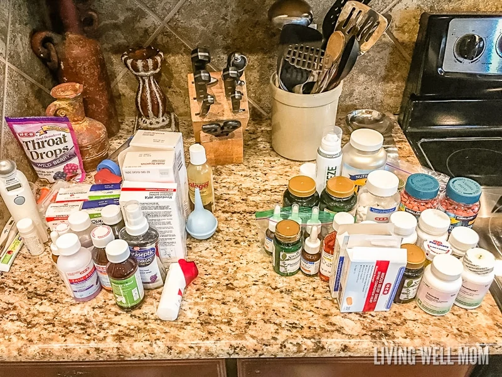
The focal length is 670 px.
1. Tell me how far into the scene the bag of throat drops sits, measured from the camera.
1.38 metres
2. Which is the far one, the brown ceramic jug at pixel 80,124 or the pill bottle at pixel 331,244?
the brown ceramic jug
3. Distance of the amber supplement bottle at pixel 124,276 from camera < 0.8 metres? Answer yes or no.
no
4. Is the wooden knife block more distant from the camera than 2 metres? Answer yes or no.
no
5. By how much does the camera's distance to the surface at 263,127 exceed its distance to the surface at 487,21?
0.22 metres
6. The surface at 26,289 further away than the surface at 108,49? Answer yes or no.
no
7. How far would I have to move to get from the wooden knife block at pixel 219,115 to the brown ceramic jug at pixel 80,124 in a straight line?
0.30 metres
